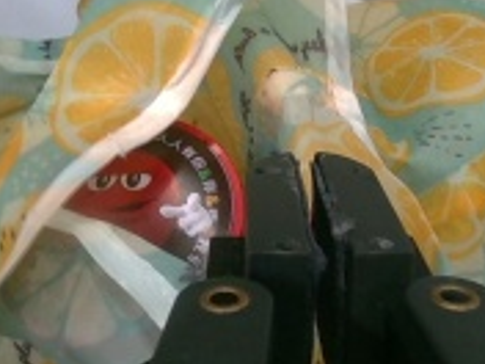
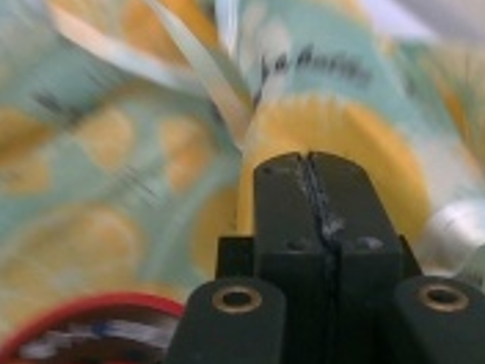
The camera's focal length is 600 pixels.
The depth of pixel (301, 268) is 8 cm.
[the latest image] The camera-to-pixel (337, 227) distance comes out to 8 cm.
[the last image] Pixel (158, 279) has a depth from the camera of 17 cm.
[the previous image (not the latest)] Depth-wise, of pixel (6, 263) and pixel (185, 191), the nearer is pixel (6, 263).
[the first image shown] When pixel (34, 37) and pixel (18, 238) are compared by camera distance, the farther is pixel (34, 37).
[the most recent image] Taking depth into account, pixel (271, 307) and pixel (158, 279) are 11 cm apart.
